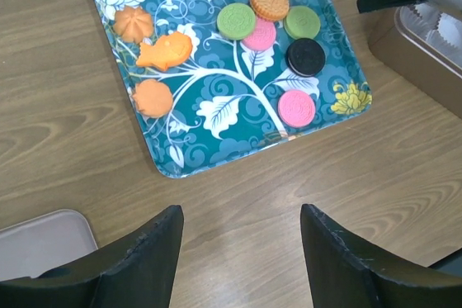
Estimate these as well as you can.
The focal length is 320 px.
| depth of the green cookie at pixel x=237, y=18 (mm) | 361 |
| finger-to-pink cookie at pixel x=295, y=103 gap (mm) | 246 |
| L/R of the tray at pixel x=222, y=120 w.r.t. gripper | left |
